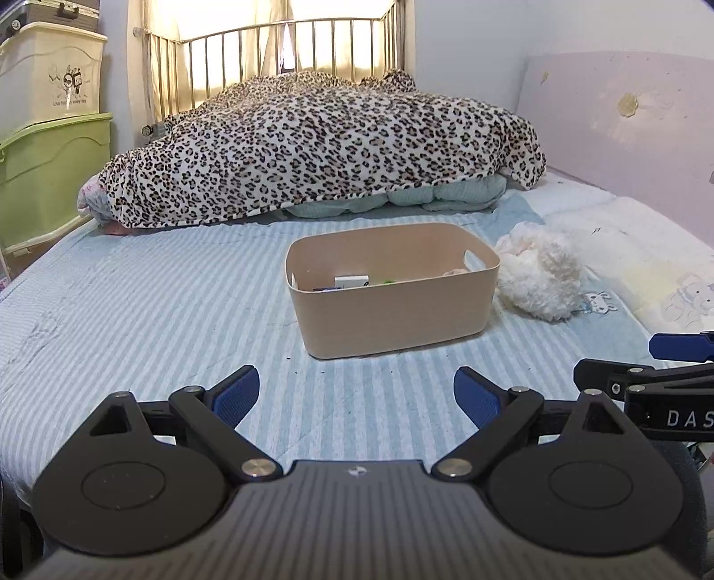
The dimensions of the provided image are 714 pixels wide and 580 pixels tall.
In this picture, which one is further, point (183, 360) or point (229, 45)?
point (229, 45)

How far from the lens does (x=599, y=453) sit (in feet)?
0.175

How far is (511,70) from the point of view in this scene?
1.266 m

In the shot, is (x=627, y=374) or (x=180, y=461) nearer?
(x=180, y=461)

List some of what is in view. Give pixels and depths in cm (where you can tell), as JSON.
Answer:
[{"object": "bin", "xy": [393, 307], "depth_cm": 40.5}, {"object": "striped sheet", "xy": [156, 312], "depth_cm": 53.7}, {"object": "leopard blanket", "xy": [321, 147], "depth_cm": 83.0}, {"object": "plush toy", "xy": [538, 278], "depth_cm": 47.8}, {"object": "white box", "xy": [351, 281]}]

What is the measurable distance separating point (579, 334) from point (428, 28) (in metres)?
1.474

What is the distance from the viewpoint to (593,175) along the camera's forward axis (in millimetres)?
918

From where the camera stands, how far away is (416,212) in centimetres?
97.6

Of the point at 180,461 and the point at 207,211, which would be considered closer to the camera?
the point at 180,461

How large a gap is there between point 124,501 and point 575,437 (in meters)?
0.097

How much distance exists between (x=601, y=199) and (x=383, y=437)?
984mm

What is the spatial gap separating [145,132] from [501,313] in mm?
1776

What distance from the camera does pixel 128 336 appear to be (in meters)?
0.473

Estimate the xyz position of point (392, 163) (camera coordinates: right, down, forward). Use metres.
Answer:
(0.094, -0.346, 0.860)

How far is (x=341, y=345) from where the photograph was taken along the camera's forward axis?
16.91 inches

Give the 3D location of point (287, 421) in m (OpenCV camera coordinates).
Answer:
(-0.081, 0.148, 0.354)

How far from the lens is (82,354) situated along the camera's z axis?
1.387 feet

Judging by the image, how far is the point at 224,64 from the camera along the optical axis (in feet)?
5.446
